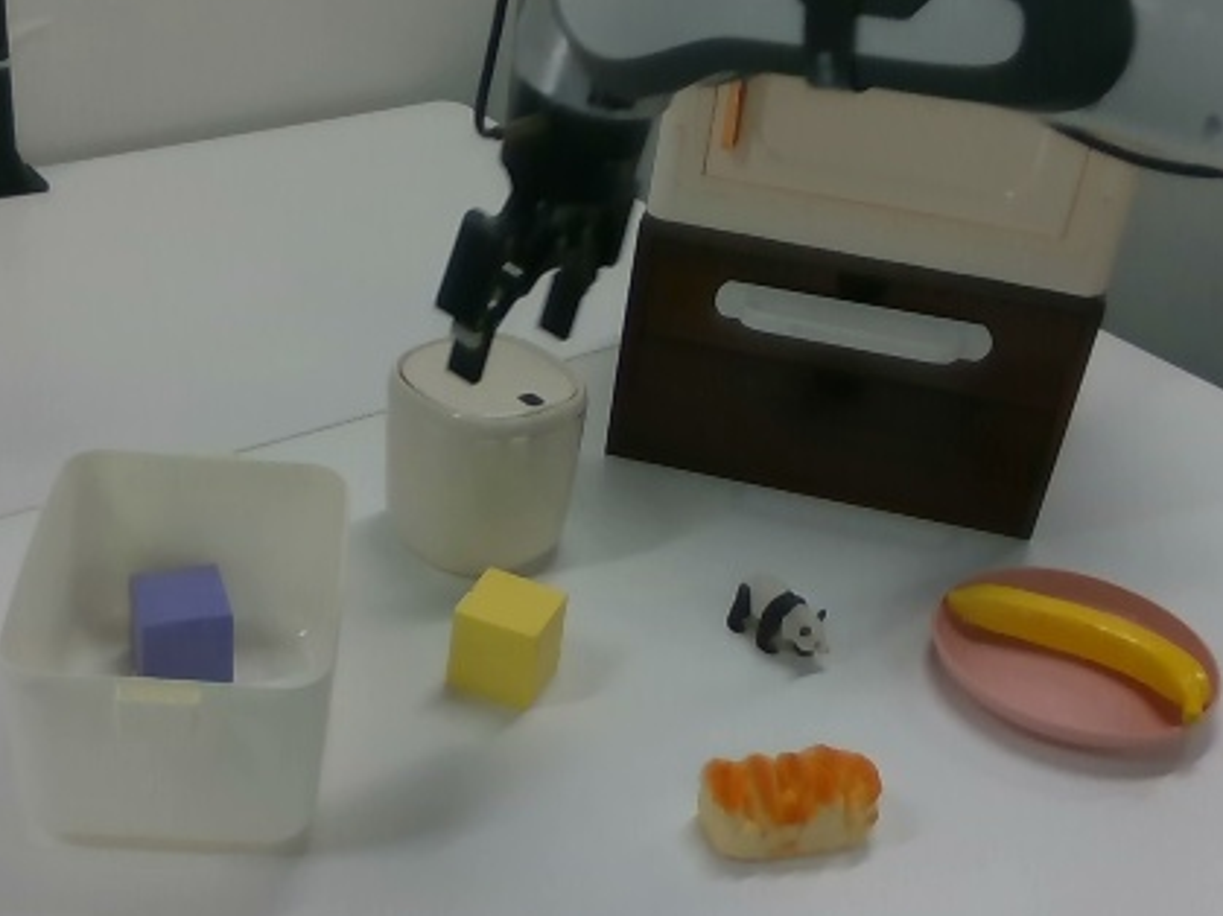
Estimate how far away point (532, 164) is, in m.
0.932
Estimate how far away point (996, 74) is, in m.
0.670
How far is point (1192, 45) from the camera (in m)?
0.646
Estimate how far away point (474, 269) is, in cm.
93.8
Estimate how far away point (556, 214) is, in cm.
96.2
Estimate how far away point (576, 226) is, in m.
0.984
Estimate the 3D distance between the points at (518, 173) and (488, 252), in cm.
4.7
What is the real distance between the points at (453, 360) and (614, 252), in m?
0.129
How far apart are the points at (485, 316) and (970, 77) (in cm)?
34.7
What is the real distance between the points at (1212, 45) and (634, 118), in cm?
35.3
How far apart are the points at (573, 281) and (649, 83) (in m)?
0.284
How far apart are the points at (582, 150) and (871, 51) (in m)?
0.247
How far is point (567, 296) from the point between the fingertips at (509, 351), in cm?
5.1
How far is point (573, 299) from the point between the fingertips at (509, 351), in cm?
5.2
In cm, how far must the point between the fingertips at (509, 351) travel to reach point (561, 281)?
5.5
